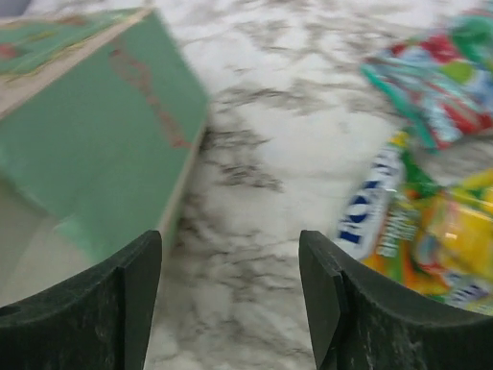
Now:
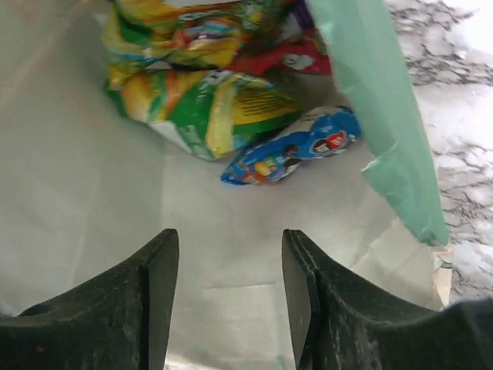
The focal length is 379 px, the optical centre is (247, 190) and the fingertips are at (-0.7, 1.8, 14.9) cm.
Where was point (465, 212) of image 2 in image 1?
[248, 279]
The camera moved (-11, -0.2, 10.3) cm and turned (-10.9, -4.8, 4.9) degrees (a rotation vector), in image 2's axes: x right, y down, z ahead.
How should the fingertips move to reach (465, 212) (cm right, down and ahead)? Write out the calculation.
In image 1: (248, 279)
Lens distortion: small
Corrected for the turn = (248, 279) rotated by (10.9, 4.8, -4.9) degrees = (284, 204)
Parallax in x = 284 - 465 = -181 px
Pixels from centre = 284 - 247 = 37 px
Depth = (focal length * move right - pixels from centre * move ahead) / parallax = (379 * (-11) - 37 * 10.3) / (-181) = (-4169 - 381.1) / (-181) = -4550.1 / (-181) = 25.1 cm
Right of the camera ≈ 14.6 cm
Down from the camera ≈ 1.5 cm
Offset = (right, down, depth) - fingertips = (14.6, 1.5, 25.1) - (-0.7, 1.8, 14.9) = (15.3, -0.3, 10.2) cm
Between the fingers? no
